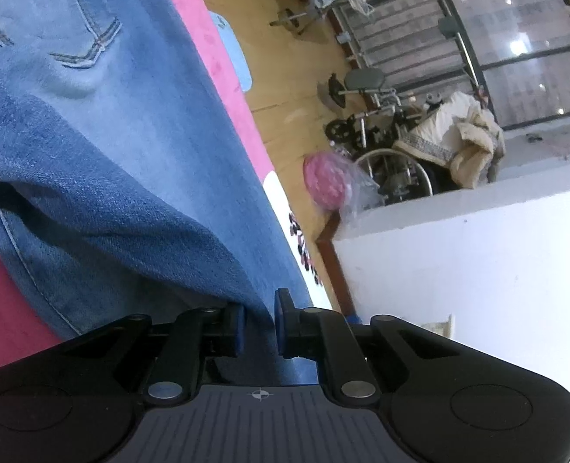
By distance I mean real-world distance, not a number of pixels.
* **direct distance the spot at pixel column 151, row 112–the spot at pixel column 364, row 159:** 149 centimetres
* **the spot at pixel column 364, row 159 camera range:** 155 centimetres
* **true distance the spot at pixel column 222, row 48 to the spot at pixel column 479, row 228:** 110 centimetres
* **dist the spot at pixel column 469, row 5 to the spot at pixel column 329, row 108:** 166 centimetres
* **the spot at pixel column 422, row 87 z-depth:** 231 centimetres
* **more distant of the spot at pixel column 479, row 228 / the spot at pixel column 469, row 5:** the spot at pixel column 469, row 5
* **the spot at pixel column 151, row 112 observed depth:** 16 centimetres
